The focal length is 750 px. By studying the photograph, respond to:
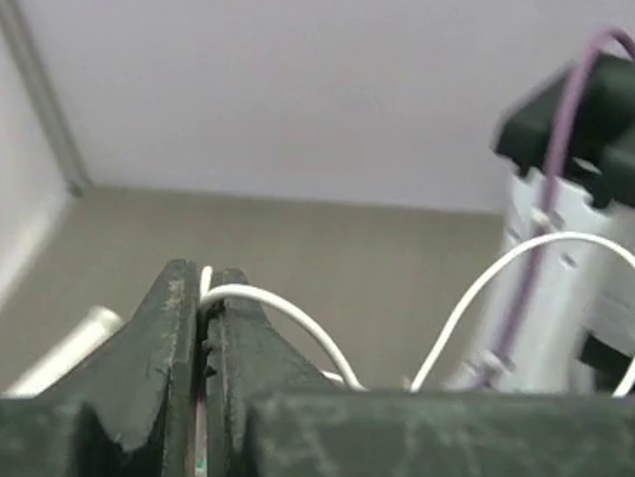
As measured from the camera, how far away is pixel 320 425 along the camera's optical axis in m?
0.035

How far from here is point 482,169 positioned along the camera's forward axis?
3.220 feet

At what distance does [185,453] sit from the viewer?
76mm

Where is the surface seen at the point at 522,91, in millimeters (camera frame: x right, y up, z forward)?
(232, 170, 893)

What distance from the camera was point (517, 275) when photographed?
0.463 metres

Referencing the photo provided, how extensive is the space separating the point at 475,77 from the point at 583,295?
48.7 cm

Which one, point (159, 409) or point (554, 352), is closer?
point (159, 409)

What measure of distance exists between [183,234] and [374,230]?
263 mm

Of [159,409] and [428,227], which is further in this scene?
[428,227]

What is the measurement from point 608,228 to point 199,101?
2.236 feet

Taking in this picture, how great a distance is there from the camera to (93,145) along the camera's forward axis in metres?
1.115

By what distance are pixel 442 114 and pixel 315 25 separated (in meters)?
0.189

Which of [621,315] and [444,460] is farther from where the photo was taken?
[621,315]

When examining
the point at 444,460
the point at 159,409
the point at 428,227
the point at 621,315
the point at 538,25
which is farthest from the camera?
the point at 428,227

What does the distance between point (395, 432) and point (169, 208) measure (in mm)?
1077

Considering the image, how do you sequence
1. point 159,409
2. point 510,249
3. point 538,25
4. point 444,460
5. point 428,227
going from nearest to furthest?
point 444,460 → point 159,409 → point 510,249 → point 538,25 → point 428,227

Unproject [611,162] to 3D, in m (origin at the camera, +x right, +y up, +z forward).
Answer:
(0.149, 0.040, 0.409)

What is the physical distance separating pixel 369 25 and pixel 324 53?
6.8 centimetres

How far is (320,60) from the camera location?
0.924m

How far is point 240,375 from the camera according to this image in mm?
89

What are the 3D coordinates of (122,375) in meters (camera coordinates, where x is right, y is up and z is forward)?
(-0.023, -0.016, 0.087)

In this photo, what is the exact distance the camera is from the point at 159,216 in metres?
1.076

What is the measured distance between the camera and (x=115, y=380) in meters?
0.086
